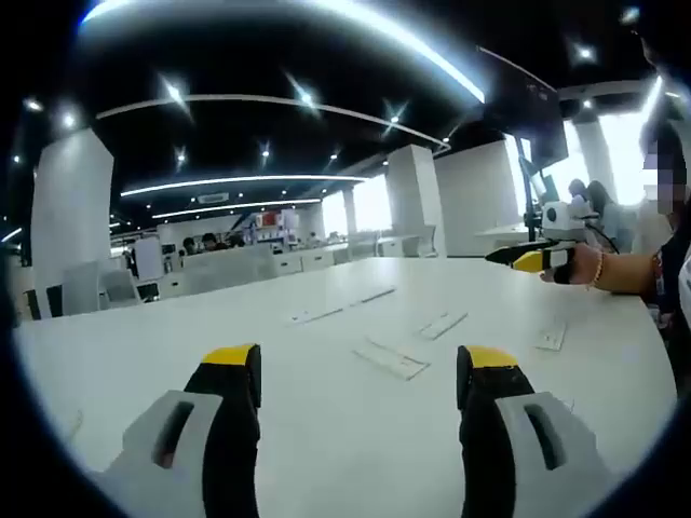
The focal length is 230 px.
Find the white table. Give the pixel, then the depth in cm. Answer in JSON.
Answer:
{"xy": [216, 324], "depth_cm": 47.0}

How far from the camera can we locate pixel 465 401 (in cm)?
7.3

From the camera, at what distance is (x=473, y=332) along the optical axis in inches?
11.37

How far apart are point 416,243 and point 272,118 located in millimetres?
3112

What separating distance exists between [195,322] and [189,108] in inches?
124.23

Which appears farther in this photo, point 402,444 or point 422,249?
point 422,249

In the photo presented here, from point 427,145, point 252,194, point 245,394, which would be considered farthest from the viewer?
point 252,194

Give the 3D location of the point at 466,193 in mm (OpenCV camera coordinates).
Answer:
(2274, -1263, 4164)

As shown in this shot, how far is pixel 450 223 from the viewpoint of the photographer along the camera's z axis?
14.795 ft

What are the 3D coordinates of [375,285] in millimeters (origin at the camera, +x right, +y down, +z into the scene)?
(61, 93, 710)

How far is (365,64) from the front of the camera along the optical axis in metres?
2.008

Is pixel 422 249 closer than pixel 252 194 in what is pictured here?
Yes

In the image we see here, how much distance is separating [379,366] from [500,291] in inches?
13.96

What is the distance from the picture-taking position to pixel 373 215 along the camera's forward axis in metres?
5.558

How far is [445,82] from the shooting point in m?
2.326

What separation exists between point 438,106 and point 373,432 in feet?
13.142

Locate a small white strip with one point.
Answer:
[554,337]

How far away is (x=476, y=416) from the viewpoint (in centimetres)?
6.0

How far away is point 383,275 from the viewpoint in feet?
2.767
